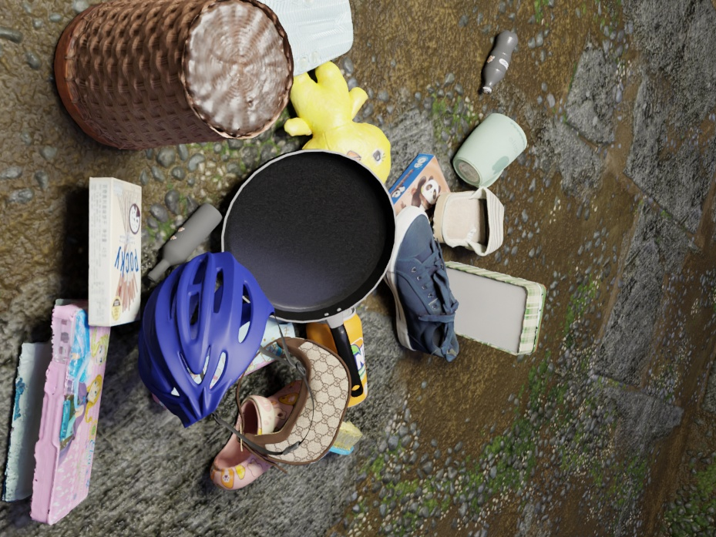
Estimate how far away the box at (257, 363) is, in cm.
90.6
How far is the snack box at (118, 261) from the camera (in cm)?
73.9
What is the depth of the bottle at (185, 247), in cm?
82.9
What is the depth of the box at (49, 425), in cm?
75.6
